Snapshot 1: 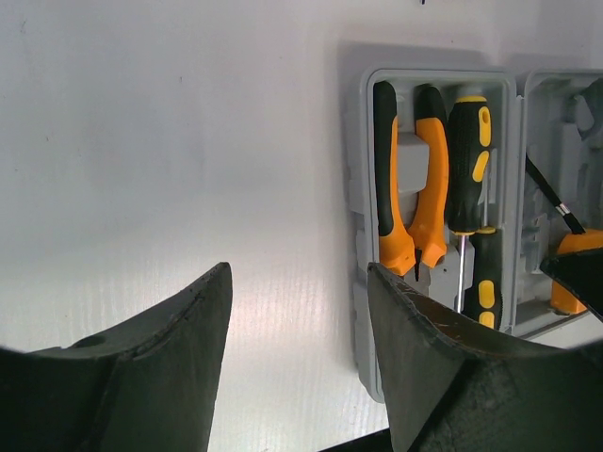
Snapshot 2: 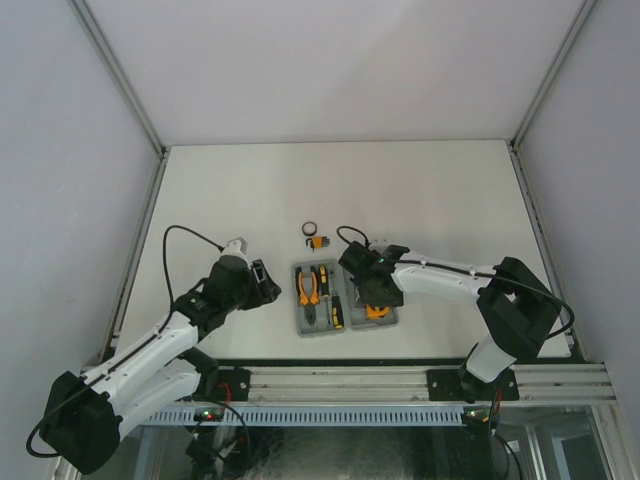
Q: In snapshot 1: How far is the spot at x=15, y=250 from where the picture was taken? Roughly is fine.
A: About 15 cm.
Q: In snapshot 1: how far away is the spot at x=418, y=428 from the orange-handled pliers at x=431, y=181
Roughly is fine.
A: Just about 17 cm.
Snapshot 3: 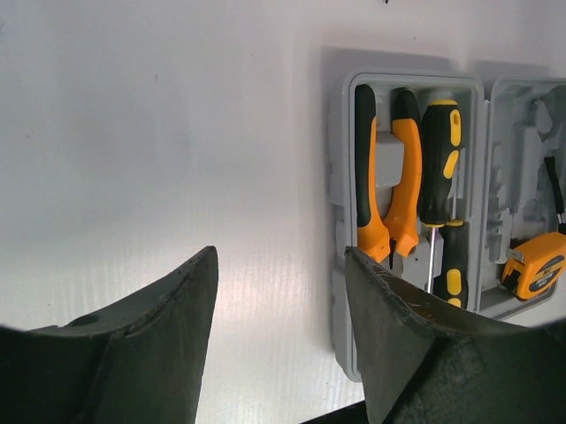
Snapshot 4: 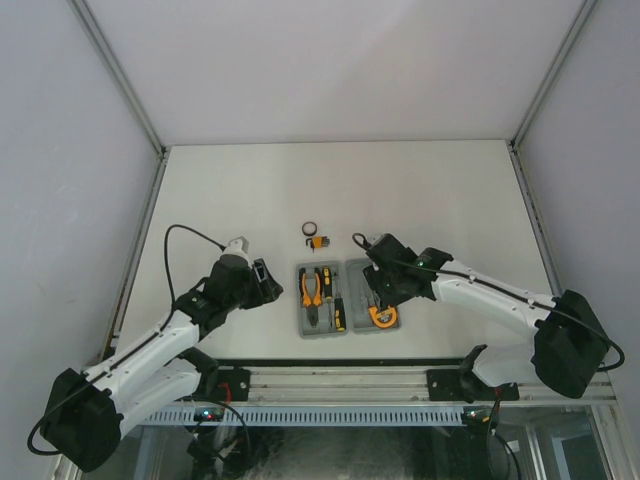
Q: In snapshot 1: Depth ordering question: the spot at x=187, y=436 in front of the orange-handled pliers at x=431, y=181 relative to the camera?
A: yes
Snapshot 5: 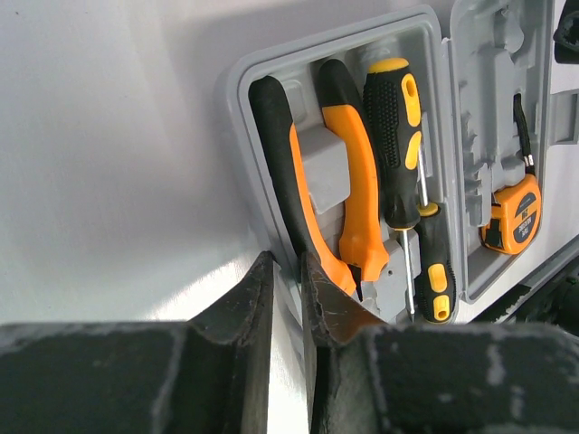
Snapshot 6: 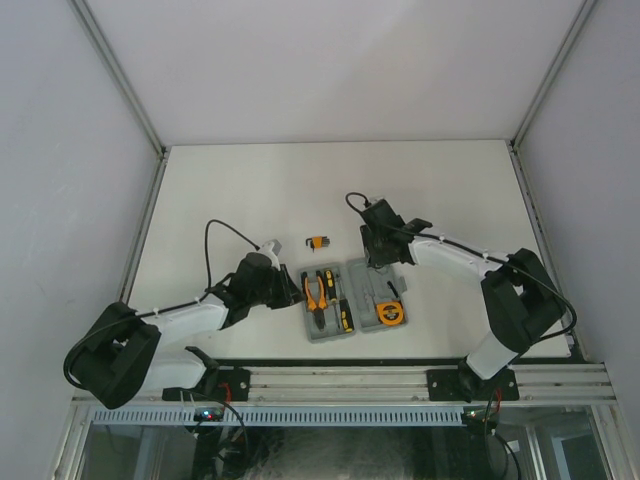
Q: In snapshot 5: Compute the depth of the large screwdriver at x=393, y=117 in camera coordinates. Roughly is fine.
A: About 15 cm.
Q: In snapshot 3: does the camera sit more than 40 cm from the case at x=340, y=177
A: no
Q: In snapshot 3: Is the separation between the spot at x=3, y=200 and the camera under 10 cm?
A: no
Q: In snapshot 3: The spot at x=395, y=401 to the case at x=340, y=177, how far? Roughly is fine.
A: Around 14 cm.
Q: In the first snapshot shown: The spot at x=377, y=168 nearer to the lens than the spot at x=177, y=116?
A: no
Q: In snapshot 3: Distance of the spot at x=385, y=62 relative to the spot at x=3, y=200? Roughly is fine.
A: That's roughly 23 cm.
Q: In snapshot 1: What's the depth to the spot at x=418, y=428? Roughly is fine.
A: Roughly 8 cm from the viewpoint.
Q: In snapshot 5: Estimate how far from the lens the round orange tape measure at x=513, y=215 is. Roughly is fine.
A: Roughly 26 cm.
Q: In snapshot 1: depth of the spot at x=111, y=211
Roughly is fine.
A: Approximately 17 cm.
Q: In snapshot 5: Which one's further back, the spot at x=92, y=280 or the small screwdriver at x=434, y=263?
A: The small screwdriver at x=434, y=263, I'd say.
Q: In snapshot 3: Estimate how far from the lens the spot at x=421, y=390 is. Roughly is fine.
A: Somewhere near 7 cm.
